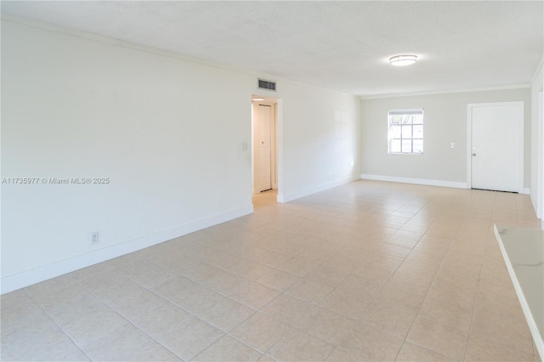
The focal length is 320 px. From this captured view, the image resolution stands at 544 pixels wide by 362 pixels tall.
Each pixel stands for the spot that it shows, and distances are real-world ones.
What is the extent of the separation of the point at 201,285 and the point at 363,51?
345 centimetres

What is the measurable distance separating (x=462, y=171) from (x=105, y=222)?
8.07 m

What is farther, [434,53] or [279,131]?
[279,131]

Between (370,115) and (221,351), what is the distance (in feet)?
27.9

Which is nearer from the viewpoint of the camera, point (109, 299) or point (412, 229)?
point (109, 299)

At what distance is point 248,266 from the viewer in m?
3.42

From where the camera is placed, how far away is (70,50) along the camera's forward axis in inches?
127

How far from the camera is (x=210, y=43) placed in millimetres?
3785

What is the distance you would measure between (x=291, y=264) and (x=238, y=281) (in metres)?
0.66

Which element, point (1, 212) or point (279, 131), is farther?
point (279, 131)

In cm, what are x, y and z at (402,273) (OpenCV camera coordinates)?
(130, 92, 321)

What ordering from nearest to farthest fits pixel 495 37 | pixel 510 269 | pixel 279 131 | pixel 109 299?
pixel 510 269 → pixel 109 299 → pixel 495 37 → pixel 279 131

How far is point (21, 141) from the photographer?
2.93m

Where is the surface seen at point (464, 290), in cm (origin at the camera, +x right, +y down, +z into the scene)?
(170, 97, 284)

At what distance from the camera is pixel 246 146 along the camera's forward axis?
5441 millimetres

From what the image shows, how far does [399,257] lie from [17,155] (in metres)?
3.97

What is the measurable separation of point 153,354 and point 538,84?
21.7 feet

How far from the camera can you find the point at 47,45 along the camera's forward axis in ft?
10.0

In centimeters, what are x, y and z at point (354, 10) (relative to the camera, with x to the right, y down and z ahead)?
(73, -149, 281)

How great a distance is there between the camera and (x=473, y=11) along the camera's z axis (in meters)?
2.87

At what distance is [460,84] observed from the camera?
23.4ft

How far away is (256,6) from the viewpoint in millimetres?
2703

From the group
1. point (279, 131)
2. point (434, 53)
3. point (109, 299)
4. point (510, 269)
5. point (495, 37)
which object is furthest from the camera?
point (279, 131)
